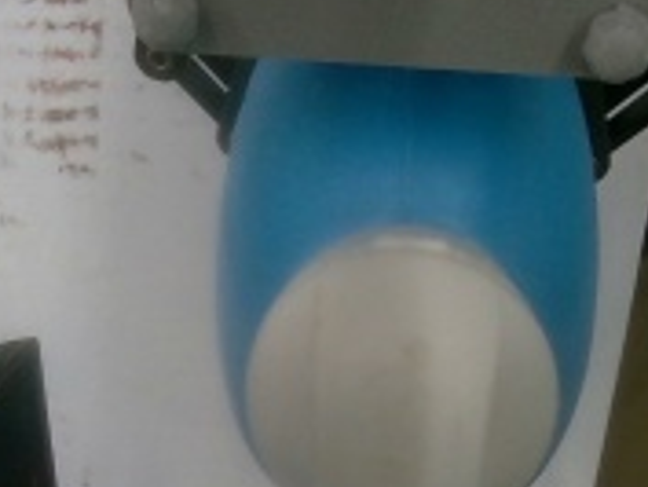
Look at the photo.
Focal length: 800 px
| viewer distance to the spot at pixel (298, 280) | 97 millimetres |
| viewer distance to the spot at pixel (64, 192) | 329 millimetres |
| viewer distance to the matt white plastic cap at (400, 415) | 89 millimetres |
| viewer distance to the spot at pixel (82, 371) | 339 millimetres |
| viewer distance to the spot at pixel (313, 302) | 93 millimetres |
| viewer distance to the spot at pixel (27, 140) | 328 millimetres |
